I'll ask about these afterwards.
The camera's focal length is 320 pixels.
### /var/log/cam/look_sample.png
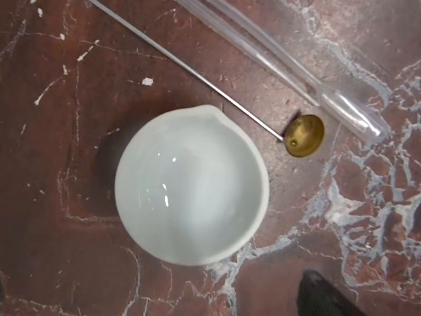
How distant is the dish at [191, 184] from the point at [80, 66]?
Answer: 2.9 in.
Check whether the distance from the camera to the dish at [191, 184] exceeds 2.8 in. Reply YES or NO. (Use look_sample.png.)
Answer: YES.
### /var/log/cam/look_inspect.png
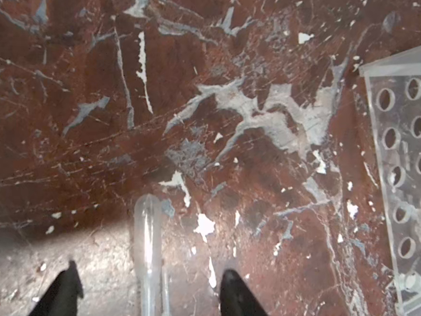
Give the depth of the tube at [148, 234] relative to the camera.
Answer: 5.6 in.
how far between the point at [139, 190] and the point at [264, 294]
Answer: 3.2 in.
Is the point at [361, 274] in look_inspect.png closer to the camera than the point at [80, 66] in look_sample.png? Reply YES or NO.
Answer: NO.
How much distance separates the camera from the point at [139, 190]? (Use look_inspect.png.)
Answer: 5.4 in.
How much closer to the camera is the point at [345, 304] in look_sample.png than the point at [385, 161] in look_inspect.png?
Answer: 3.9 in.
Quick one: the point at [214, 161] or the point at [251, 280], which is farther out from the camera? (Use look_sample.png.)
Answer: The point at [251, 280].
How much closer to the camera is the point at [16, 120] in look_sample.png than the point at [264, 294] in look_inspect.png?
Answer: 1.3 in.
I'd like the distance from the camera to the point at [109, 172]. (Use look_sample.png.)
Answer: 6.2 in.
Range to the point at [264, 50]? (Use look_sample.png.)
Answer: 6.0 in.
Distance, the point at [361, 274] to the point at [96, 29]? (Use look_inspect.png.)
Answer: 7.1 in.
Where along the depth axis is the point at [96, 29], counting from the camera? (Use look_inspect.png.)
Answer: 4.5 in.
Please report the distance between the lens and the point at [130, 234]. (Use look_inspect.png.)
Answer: 5.5 in.
